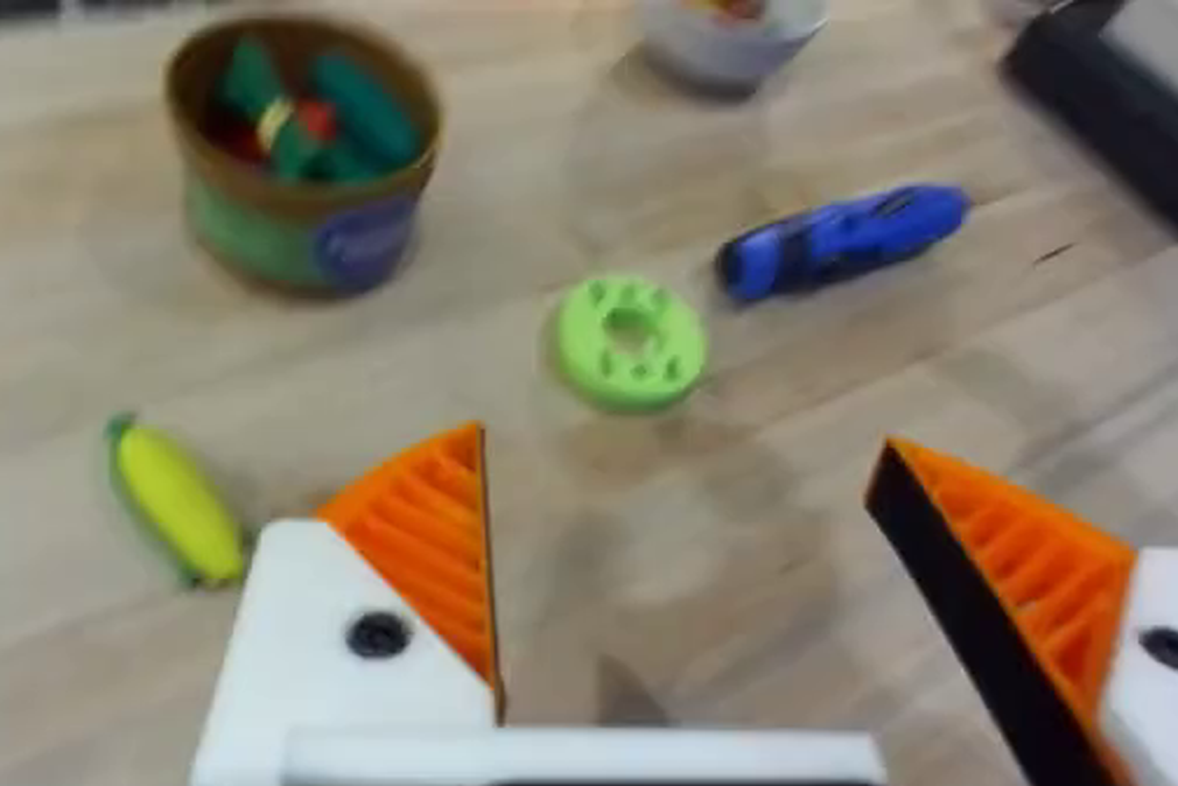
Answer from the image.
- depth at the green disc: 51 centimetres
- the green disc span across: 9 centimetres
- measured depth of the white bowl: 61 centimetres
